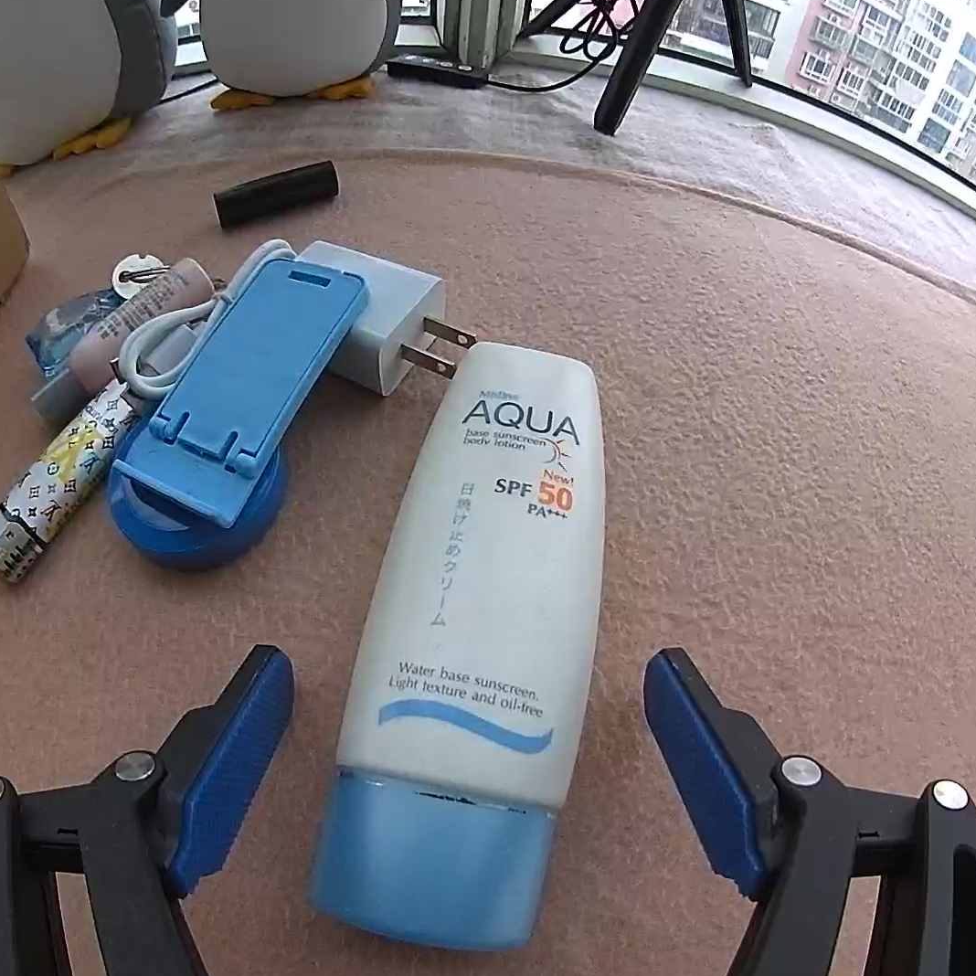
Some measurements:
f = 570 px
**Question:** Please check if the smooth white sunscreen tube's width goes beyond 2 centimetres. Yes or no?
**Answer:** yes

**Question:** Along the viewing direction, how far away is the smooth white sunscreen tube? A rough figure will do. Answer in a sentence.
**Answer:** Looking through the camera, the smooth white sunscreen tube is about 11 centimetres away.

